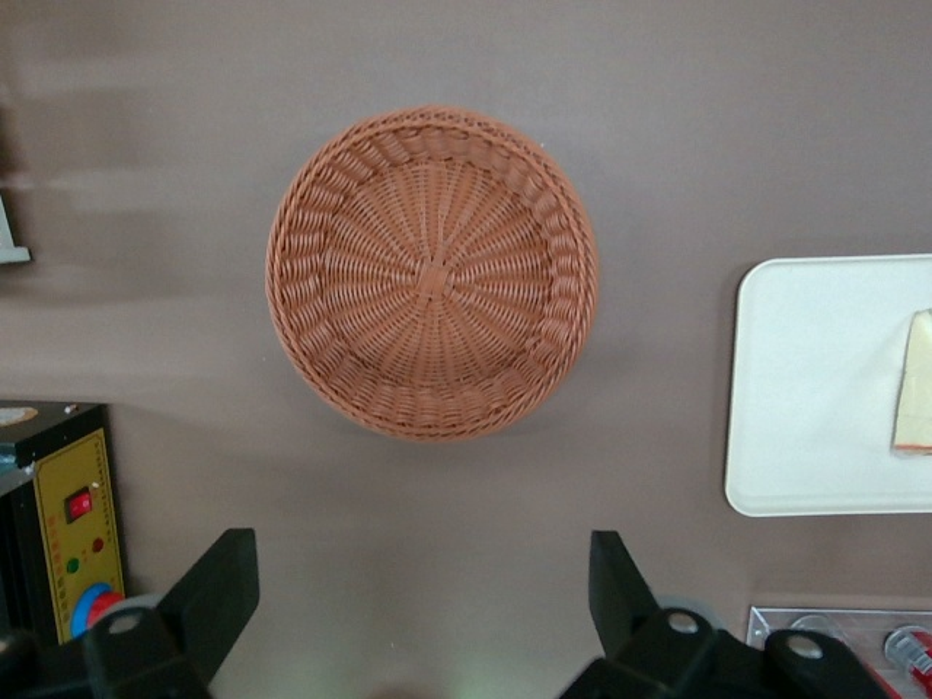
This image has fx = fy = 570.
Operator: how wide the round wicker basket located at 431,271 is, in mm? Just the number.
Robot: 288
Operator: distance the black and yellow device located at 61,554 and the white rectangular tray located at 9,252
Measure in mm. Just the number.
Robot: 288
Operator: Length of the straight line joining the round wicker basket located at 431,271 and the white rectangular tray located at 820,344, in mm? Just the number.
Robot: 388
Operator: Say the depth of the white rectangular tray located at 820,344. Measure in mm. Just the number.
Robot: 553
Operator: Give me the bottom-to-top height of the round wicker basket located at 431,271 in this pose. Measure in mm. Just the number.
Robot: 60
